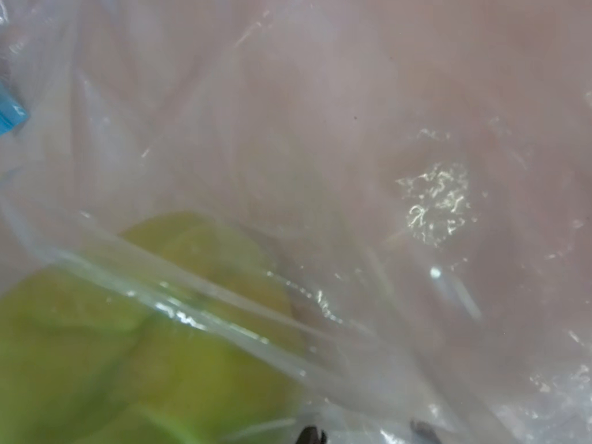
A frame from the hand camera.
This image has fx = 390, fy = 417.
Report the depth difference of point (104, 183) with respect to point (497, 178). Report lengths in centimeters. No need to be exact. Digits only.

6

Find the distance between point (249, 8) and the camera. Report lengths in centimeters. No need to be exact. Digits only.

12

Looking at this photo, would you say point (535, 236) is nearer to the camera than point (118, 57)?

Yep

What's the depth of point (48, 79) in this frame in centimeters? No need to be exact. Digits only.

16

